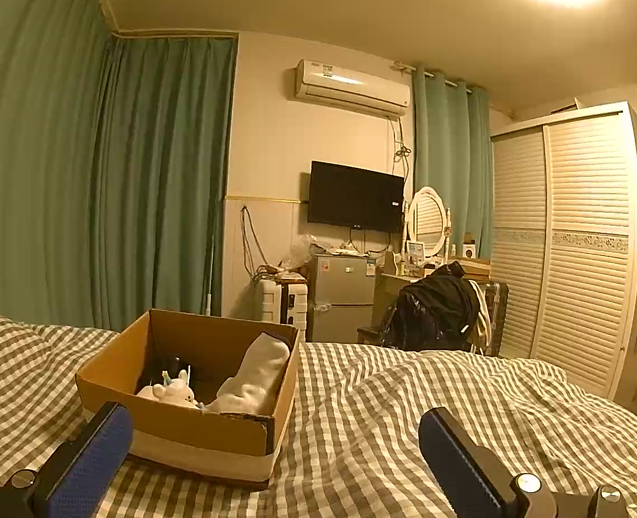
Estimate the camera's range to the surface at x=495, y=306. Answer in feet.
8
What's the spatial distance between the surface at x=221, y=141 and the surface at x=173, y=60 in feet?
3
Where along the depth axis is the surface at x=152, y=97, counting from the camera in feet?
7
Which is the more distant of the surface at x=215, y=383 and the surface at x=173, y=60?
surface at x=173, y=60
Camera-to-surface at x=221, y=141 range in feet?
7
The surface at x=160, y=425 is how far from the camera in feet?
1
